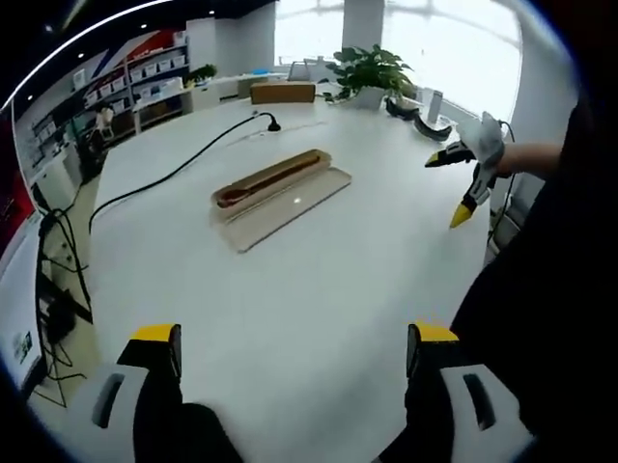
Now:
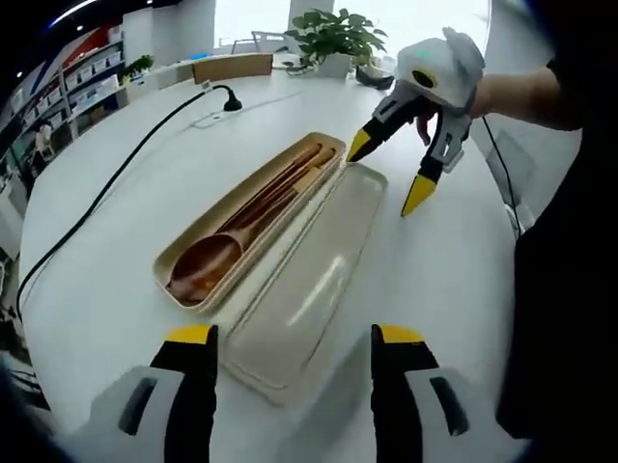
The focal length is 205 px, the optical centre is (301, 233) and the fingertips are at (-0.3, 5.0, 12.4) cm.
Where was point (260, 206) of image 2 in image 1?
[272, 181]
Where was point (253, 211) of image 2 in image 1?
[268, 183]
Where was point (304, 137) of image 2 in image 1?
[308, 151]
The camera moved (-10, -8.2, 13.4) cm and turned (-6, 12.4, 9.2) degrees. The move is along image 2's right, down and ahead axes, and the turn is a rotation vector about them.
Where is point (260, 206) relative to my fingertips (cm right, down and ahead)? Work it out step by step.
In image 1: (272, 181)
Lens distortion: small
Corrected for the turn = (272, 181) rotated by (6, -12.4, -9.2) degrees = (212, 163)
Shift in x = 212 - 260 = -48 px
Pixels from centre = 212 - 301 = -89 px
Depth = (focal length * move right - pixels from centre * move ahead) / shift = (205 * (-10) - (-89) * 13.4) / (-48) = (-2050 - (-1192.6)) / (-48) = -857.4 / (-48) = 17.9 cm
Right of the camera = (x - centre x) * depth / focal length = (260 - 301) * 17.9 / 205 = -3.6 cm
Down from the camera = (y - centre y) * depth / focal length = (206 - 233) * 17.9 / 205 = -2.4 cm
Offset = (right, down, depth) - fingertips = (-3.6, -2.4, 17.9) - (-0.3, 5.0, 12.4) = (-3.3, -7.4, 5.5) cm
Between the fingers? no
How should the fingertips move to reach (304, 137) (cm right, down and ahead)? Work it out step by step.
In image 1: (308, 151)
Lens distortion: small
Corrected for the turn = (308, 151) rotated by (6, -12.4, -9.2) degrees = (246, 126)
Shift in x = 246 - 304 = -58 px
Pixels from centre = 246 - 301 = -55 px
Depth = (focal length * move right - pixels from centre * move ahead) / shift = (205 * (-10) - (-55) * 13.4) / (-58) = (-2050 - (-737)) / (-58) = -1313 / (-58) = 22.6 cm
Right of the camera: about 0.4 cm
Down from the camera: about -11.5 cm
Offset = (right, down, depth) - fingertips = (0.4, -11.5, 22.6) - (-0.3, 5.0, 12.4) = (0.7, -16.5, 10.2) cm
Between the fingers? no
